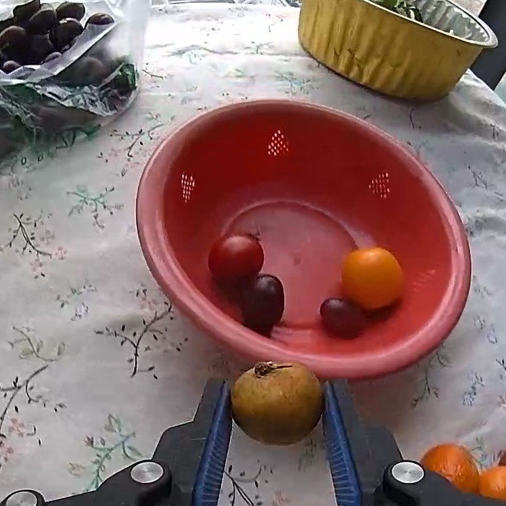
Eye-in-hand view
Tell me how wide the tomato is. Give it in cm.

Around 3.3cm across.

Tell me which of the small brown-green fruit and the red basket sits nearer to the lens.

The small brown-green fruit.

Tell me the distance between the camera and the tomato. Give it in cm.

I'd say 23.6cm.

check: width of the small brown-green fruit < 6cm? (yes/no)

yes

